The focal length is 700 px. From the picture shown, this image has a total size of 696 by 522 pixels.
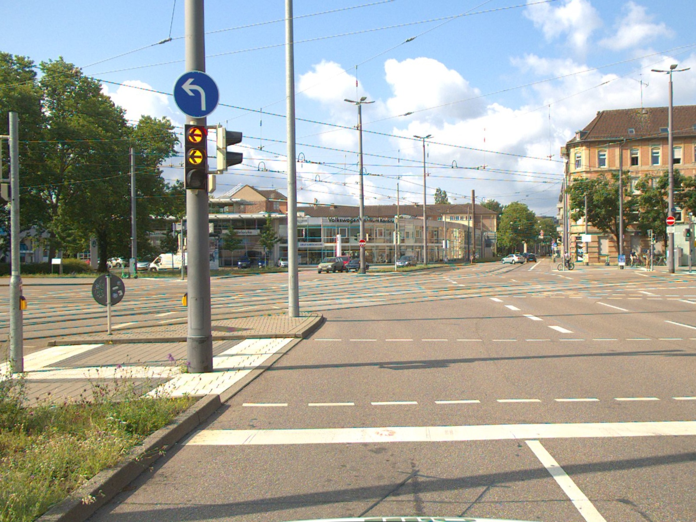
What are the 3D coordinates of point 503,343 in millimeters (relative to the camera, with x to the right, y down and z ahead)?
(2883, 1472, 12944)

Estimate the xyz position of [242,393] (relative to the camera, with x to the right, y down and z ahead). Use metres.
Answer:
(-1.21, 1.44, 8.09)

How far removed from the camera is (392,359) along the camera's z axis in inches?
421

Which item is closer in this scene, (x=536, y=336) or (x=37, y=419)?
(x=37, y=419)

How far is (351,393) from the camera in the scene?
8.14 metres

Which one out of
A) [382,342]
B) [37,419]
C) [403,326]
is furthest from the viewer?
[403,326]

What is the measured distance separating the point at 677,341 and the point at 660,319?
185 inches

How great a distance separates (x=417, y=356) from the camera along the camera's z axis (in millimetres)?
11293

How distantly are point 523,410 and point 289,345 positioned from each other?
5820 mm

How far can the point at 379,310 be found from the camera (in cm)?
2006

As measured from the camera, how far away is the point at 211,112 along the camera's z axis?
371 inches

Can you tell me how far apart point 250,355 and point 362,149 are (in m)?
48.3

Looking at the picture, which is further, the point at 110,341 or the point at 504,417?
the point at 110,341

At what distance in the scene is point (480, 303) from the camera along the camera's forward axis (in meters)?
23.0

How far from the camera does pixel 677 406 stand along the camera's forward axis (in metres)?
7.37

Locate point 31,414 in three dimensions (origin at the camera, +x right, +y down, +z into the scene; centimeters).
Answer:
(-290, 134, 661)

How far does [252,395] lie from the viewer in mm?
7946

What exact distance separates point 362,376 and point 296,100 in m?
9.25

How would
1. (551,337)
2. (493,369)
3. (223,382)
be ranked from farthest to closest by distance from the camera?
1. (551,337)
2. (493,369)
3. (223,382)

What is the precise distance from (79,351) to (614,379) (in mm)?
8773

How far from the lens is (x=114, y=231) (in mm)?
74327

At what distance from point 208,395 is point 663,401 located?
16.2 feet

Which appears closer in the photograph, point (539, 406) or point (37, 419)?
point (37, 419)
